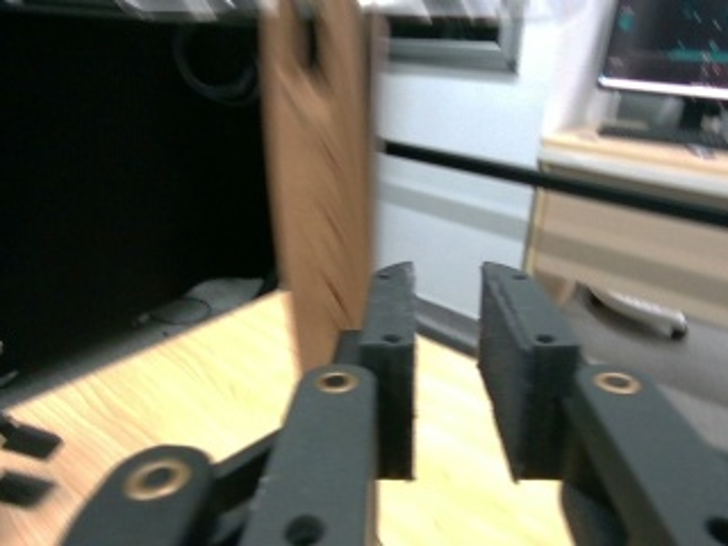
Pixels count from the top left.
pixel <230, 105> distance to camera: 5.2 ft
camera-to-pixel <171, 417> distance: 1.8 ft
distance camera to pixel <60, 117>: 4.1 ft
